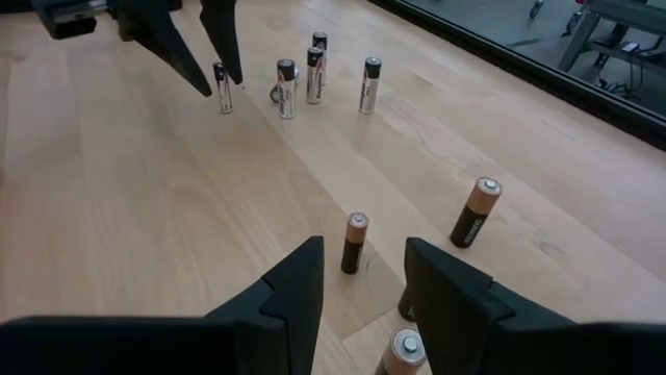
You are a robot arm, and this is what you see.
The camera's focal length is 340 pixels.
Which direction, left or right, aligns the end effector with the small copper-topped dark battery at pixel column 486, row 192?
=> right
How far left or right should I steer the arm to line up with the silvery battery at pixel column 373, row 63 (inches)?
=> right 0.8 inches
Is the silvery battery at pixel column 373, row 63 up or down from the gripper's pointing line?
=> up
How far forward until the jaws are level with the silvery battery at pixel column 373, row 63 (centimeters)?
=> around 19.9 centimeters
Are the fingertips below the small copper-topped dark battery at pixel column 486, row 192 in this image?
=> yes
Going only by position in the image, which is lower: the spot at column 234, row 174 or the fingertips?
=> the fingertips
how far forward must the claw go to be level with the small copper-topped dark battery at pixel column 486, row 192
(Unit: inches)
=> around 2.6 inches
